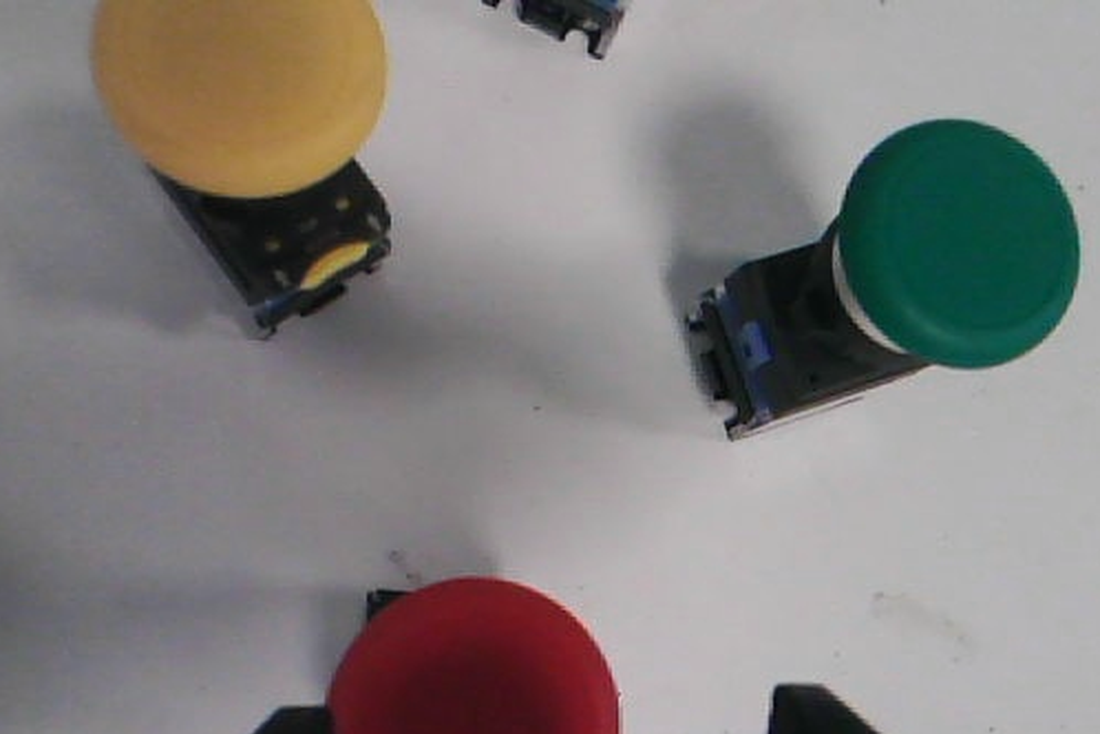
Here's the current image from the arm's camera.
Ignore everything else; how wide is the green-capped button at (x=959, y=233), in mm? No need to be exact. Answer: 38
From where this photo was taken, how far away is the green-capped button at (x=959, y=233), in mm? No need to be exact. Answer: 168
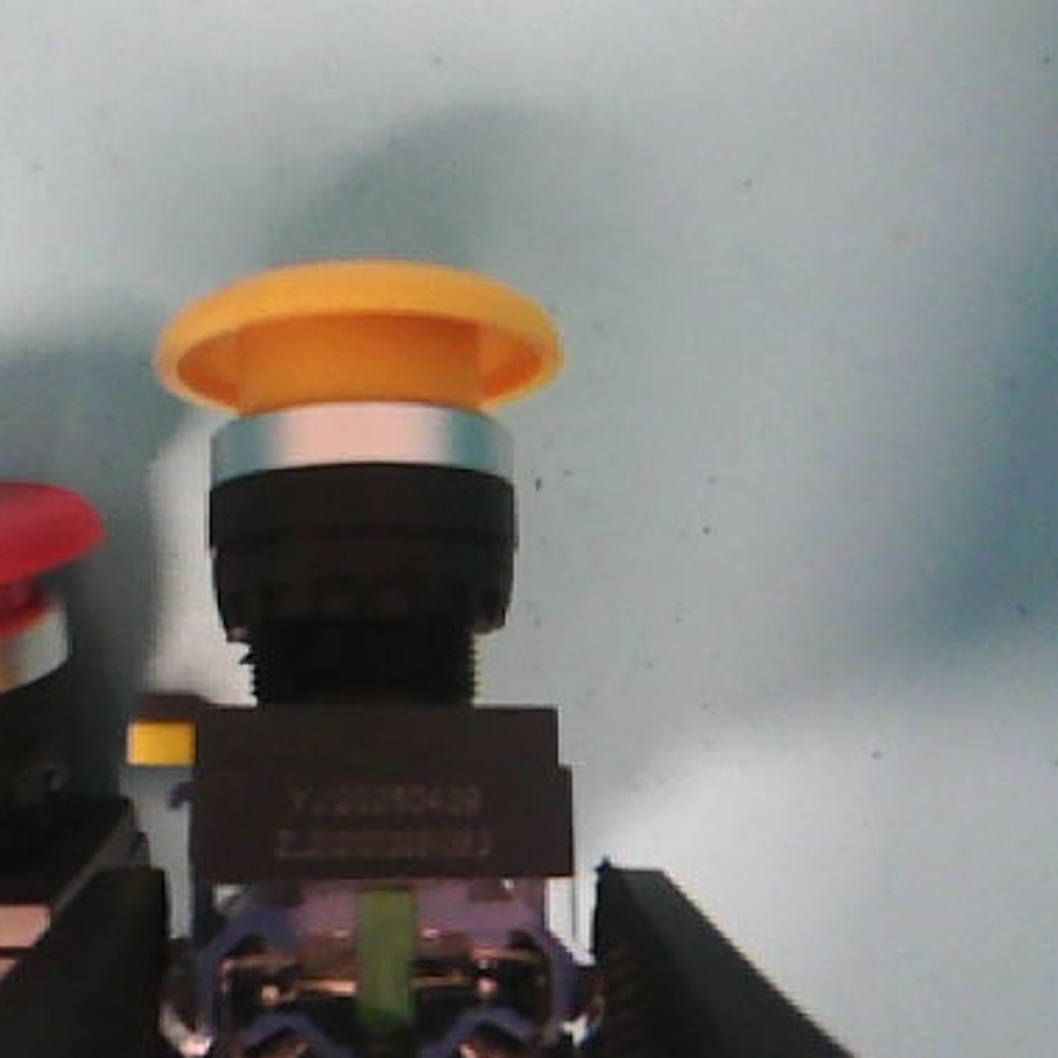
Ignore everything else; how wide is the yellow cap at (x=319, y=333), in mm? No need to be exact. Answer: 13
From where this photo was taken, how far away is the yellow cap at (x=319, y=333), in mm? No need to be exact. Answer: 127
